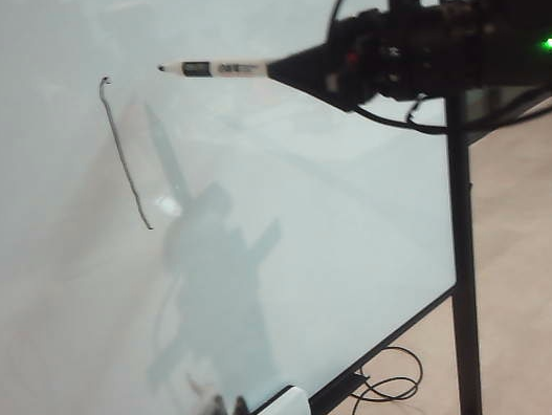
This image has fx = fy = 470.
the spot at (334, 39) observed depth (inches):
12.6
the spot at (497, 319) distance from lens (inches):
70.8
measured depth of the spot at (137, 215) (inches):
19.0
